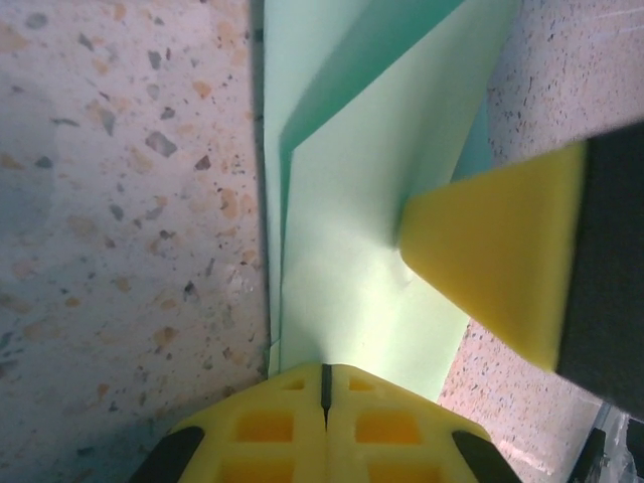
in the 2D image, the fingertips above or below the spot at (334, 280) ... below
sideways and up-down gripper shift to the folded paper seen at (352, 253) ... 0.2 in right and 1.1 in up
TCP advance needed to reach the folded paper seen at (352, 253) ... 0.6 in
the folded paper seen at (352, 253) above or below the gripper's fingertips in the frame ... above
